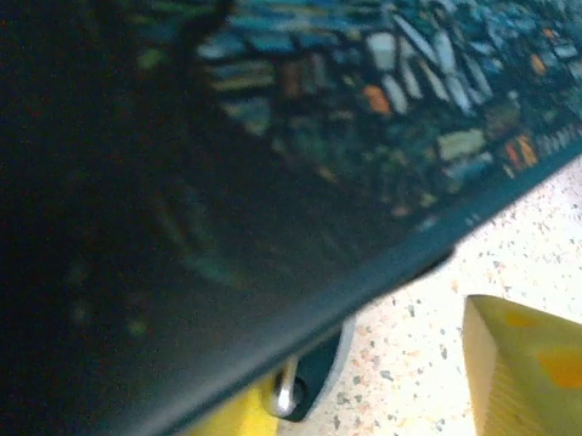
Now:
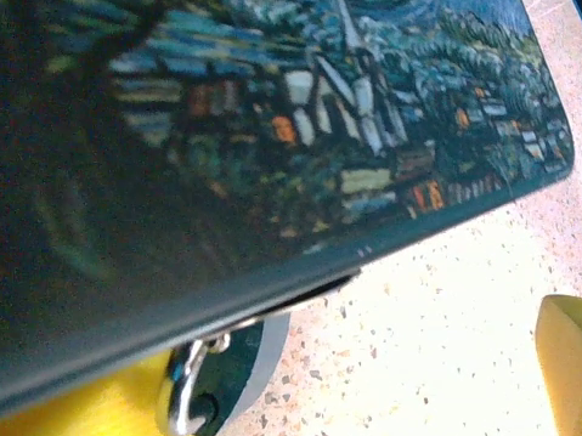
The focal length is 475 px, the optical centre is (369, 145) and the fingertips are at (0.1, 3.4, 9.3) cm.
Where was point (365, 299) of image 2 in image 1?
[432, 297]
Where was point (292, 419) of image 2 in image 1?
[364, 421]
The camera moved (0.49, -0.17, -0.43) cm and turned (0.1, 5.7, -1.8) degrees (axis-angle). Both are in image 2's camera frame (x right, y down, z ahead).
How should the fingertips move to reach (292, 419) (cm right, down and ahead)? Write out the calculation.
Match in image 1: (364, 421)
Lens distortion: small, but the shift is too small to rely on once the turn is undone
Estimated depth: about 11.6 cm
Right of the camera = (x - centre x) * depth / focal length = (292 - 369) * 11.6 / 475 = -1.9 cm
Down from the camera = (y - centre y) * depth / focal length = (419 - 145) * 11.6 / 475 = 6.7 cm
Offset = (right, down, depth) - fingertips = (-1.9, 6.7, 11.6) - (0.1, 3.4, 9.3) = (-2.0, 3.3, 2.3) cm
If I closed now, would that point be between the fingertips? no
